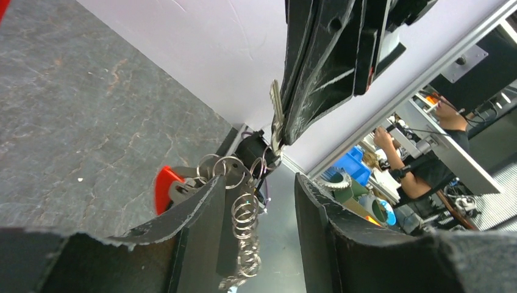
Measured from the fingertips, the red strap seen at (166, 177) is 9.8 cm away.
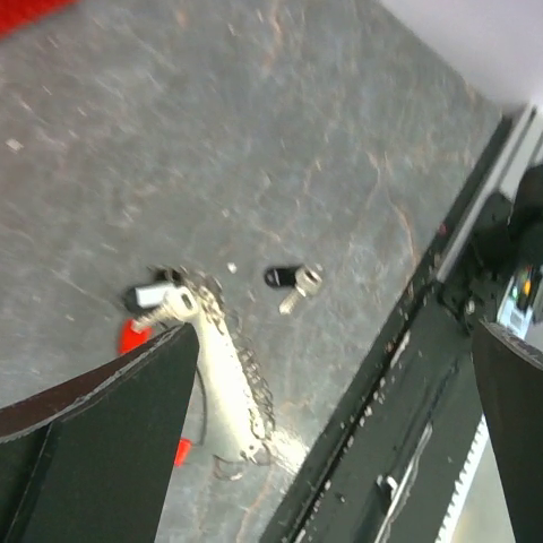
Measured from the fingertips, the key seen at (307, 276) is 32.4 cm away.
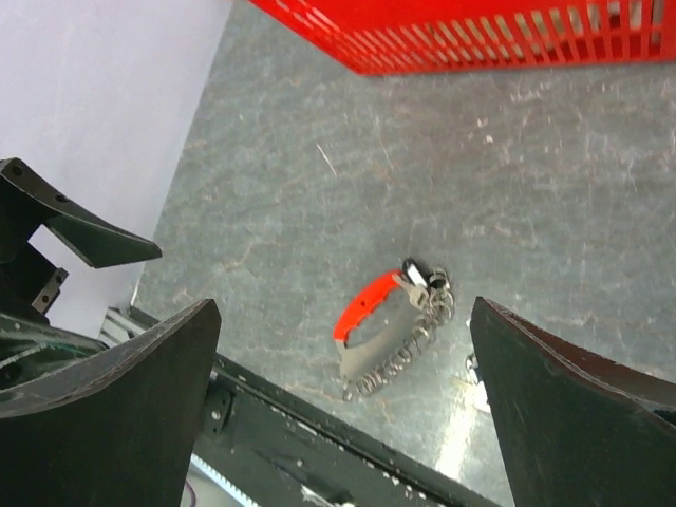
Measured from the fingertips, the red basket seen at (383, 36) is 43.3 cm away.
